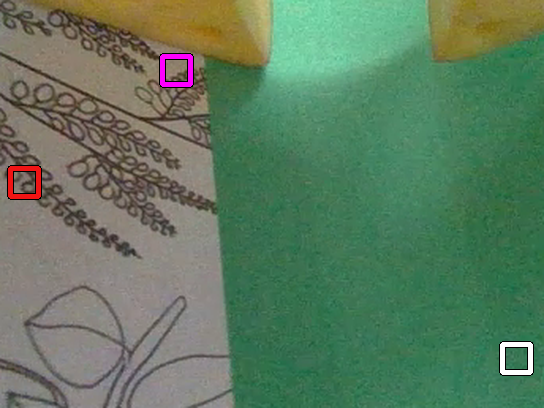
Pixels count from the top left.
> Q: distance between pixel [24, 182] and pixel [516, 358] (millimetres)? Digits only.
63
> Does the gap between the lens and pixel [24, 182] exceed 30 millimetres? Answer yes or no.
Yes
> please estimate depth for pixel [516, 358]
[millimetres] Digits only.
79
